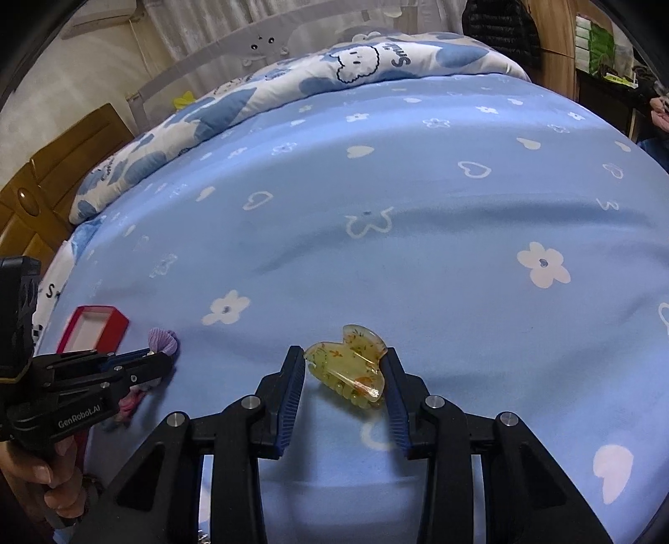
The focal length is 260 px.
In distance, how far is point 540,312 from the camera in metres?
0.122

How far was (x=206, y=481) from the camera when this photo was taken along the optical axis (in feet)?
0.347

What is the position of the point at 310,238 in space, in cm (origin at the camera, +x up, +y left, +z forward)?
(4.1, 2.5, 21.4)

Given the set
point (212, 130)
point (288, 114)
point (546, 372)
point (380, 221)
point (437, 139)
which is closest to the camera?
point (546, 372)

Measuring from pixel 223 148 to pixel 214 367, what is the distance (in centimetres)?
54.7

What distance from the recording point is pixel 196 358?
0.555 ft

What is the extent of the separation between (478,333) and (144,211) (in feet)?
2.059

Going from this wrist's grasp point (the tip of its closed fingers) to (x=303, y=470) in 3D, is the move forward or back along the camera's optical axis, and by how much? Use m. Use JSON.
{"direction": "back", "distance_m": 0.022}

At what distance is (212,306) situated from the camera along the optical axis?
197mm

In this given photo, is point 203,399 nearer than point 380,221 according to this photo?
Yes

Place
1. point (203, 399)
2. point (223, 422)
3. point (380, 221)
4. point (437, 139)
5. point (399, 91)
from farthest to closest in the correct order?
point (399, 91) → point (437, 139) → point (380, 221) → point (203, 399) → point (223, 422)

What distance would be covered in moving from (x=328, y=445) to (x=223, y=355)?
0.323ft

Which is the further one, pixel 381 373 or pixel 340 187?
pixel 340 187

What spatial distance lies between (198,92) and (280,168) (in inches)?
54.56

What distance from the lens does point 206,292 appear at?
0.210 meters

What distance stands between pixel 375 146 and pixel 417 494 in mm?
344

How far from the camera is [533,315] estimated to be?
0.123 meters

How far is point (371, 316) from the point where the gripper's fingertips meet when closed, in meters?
0.036

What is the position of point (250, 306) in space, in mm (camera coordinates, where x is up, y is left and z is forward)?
(-15, 67, 186)

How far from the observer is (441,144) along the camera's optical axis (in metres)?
0.265

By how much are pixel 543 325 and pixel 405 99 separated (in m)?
0.508

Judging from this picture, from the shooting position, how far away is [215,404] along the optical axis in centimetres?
14.3

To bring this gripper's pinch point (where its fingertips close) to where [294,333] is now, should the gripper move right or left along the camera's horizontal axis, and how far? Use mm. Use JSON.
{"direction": "left", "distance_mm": 30}

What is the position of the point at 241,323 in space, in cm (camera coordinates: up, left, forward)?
(-2.7, 7.2, 17.9)

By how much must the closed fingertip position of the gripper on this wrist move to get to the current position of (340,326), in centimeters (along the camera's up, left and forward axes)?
(1.2, 0.0, 2.7)

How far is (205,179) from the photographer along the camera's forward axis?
39.9cm

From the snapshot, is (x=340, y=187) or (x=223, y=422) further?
(x=340, y=187)
